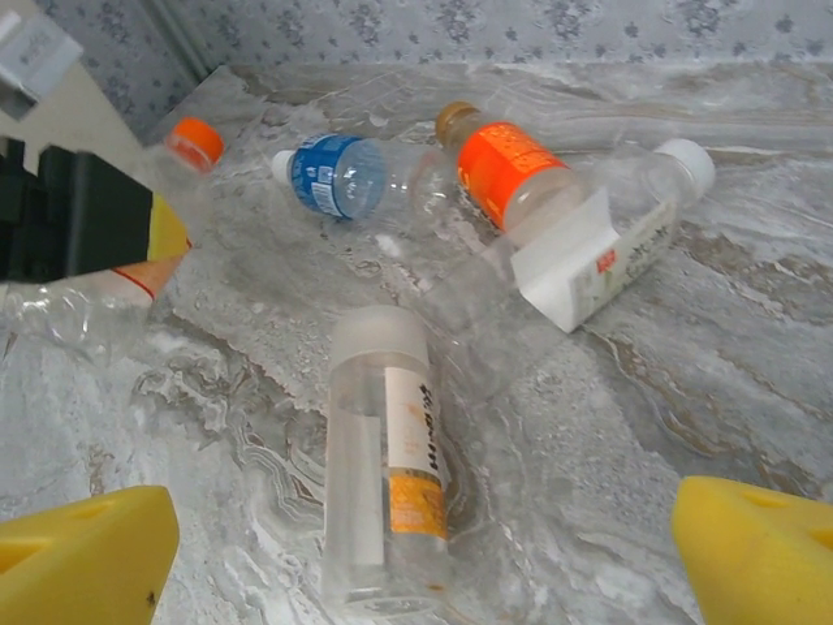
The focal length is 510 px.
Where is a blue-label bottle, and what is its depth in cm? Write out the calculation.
Position in the image: (345, 176)
Edge pixels: (363, 139), (363, 215)
Span in pixels = 215 - 139 = 76 px
Physical span ≈ 5.6 cm
Distance = focal length × physical span / span in pixels = 510 × 5.6 / 76 = 37.6 cm
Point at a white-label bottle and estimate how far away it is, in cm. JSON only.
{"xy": [613, 248], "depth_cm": 26.9}
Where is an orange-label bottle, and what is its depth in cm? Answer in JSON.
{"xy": [513, 176], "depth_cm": 31.6}
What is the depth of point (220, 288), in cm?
42.8
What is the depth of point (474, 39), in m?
0.53
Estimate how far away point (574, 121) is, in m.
0.43
